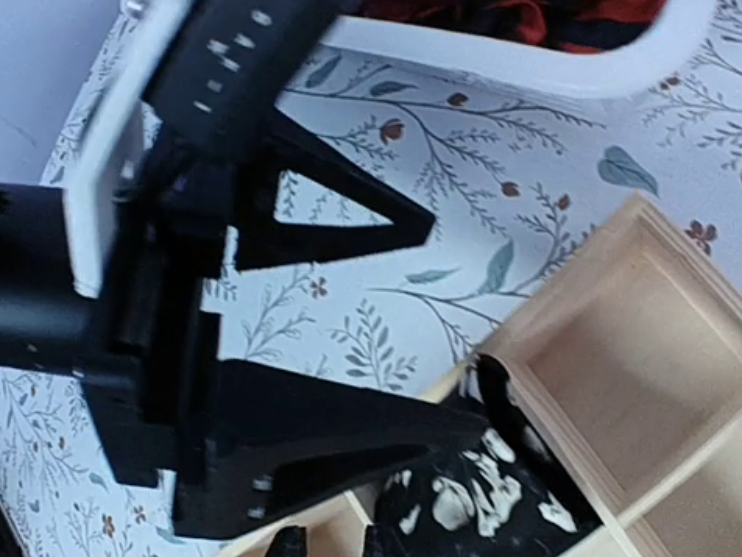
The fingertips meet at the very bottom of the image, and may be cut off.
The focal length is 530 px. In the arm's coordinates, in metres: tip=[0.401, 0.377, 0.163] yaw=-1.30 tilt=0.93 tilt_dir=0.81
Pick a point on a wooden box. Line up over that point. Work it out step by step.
Wooden box: at (669, 398)
Going straight down, the gripper lands at: (480, 494)
Offset right in the picture ≈ 0.065 m
Offset up in the picture ≈ 0.025 m
Picture right, in the arm's axes = (cos(yaw), sin(yaw)) = (cos(-1.30), sin(-1.30)) = (0.267, -0.964)
Picture up, in the arm's axes = (-sin(yaw), cos(yaw)) = (0.964, 0.267)
Move = offset right × picture right + offset up × picture up = 0.065 × (0.267, -0.964) + 0.025 × (0.964, 0.267) = (0.041, -0.056) m
New position = tip + move = (0.401, 0.377) + (0.041, -0.056) = (0.442, 0.321) m
Length of the move = √(0.041² + (-0.056)²) = 0.069 m
Lined up already (within 0.02 m)? 0.069 ≥ 0.02, so no
